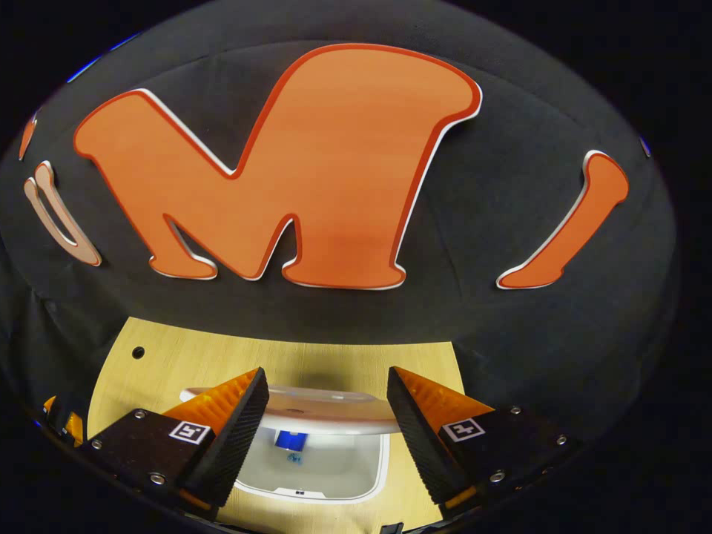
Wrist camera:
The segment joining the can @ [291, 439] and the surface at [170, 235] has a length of 43cm.
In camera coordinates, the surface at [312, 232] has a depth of 20cm.
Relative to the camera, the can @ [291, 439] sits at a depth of 32cm.
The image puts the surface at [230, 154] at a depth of 13cm.
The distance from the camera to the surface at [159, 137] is 10cm.
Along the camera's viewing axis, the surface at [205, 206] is 17cm out.
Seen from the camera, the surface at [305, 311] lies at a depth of 35cm.
